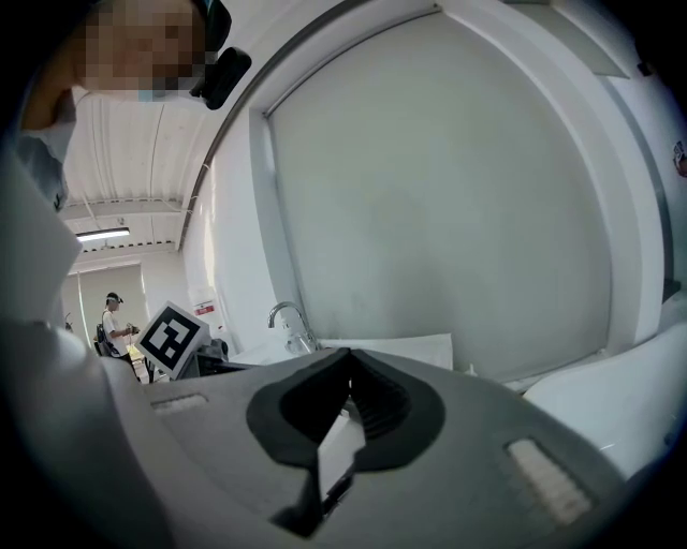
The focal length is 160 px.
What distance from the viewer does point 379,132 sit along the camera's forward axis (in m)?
0.617

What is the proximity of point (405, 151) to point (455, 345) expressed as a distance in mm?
849

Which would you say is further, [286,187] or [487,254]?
[286,187]

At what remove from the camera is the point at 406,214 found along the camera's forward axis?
0.622 meters

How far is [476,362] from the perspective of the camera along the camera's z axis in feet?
1.713

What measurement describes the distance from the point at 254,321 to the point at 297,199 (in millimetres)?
888

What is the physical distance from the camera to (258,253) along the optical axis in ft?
2.976

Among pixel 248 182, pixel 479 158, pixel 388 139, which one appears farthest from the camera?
pixel 248 182

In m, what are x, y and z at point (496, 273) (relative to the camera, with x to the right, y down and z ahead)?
(0.555, 0.010, 0.471)

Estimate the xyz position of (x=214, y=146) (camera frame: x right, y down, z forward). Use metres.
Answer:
(-1.463, -1.390, 1.232)

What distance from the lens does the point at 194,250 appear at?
199.1cm

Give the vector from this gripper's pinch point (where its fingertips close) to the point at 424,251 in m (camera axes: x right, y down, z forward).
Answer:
(0.319, -0.131, 0.497)

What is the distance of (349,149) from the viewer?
2.321ft

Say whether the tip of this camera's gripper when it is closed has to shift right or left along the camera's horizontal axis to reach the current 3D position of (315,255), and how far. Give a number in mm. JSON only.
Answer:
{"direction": "left", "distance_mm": 165}

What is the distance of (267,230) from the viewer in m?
0.913

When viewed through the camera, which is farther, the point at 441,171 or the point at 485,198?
the point at 441,171

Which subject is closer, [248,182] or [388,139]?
[388,139]

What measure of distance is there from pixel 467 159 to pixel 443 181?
138mm

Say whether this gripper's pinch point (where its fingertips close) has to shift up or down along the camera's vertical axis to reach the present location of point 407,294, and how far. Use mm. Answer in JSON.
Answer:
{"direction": "down", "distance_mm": 45}

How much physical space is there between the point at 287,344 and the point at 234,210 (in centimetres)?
103.8

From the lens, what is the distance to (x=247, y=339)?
120.3 centimetres

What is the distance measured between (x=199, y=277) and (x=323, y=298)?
2.375 metres

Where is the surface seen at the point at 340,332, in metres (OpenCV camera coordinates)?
(-0.028, 0.344, 0.867)

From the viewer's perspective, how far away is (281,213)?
3.297 ft

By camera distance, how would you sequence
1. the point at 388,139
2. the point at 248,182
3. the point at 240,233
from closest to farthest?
the point at 388,139 → the point at 248,182 → the point at 240,233

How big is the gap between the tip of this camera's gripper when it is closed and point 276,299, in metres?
0.861

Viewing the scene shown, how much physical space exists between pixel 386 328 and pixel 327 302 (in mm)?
348
